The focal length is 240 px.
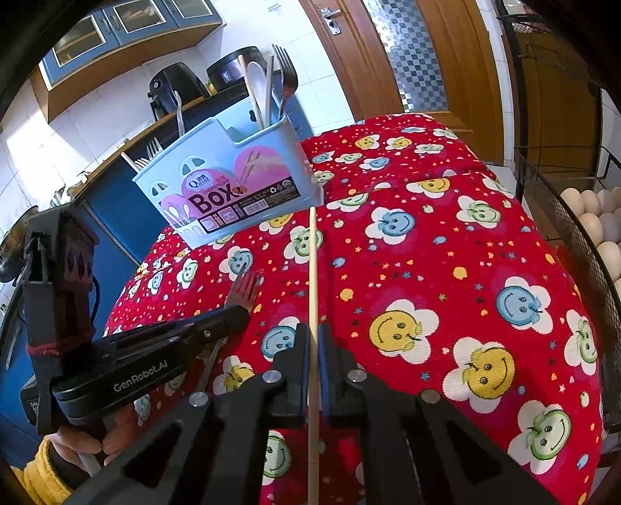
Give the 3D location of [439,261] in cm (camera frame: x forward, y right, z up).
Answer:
(13.7, 8.2, 0.6)

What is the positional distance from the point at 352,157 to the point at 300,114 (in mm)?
1193

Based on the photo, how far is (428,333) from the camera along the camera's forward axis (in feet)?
0.368

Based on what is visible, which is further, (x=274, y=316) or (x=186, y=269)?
(x=186, y=269)

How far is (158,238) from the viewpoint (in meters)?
0.449

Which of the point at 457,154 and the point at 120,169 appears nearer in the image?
the point at 457,154

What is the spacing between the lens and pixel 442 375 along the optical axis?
0.312 ft

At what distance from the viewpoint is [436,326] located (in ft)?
0.368

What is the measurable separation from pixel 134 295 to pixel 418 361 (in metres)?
0.378

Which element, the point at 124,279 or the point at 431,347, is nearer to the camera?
the point at 431,347

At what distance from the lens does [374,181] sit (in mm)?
242

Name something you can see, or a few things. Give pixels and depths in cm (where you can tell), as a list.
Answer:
- black wire rack [562, 217]
- single wooden chopstick [312, 272]: 14.3 cm
- tines [246, 285]: 20.5 cm
- white spoon [258, 83]: 18.3 cm

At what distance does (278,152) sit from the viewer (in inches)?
7.89

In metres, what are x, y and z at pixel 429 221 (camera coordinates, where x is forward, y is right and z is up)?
(0.161, 0.088, 0.037)

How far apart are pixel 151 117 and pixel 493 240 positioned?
149.6cm

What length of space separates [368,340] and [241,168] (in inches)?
7.32

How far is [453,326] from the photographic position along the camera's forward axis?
107 mm

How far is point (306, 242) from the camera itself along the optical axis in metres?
0.200
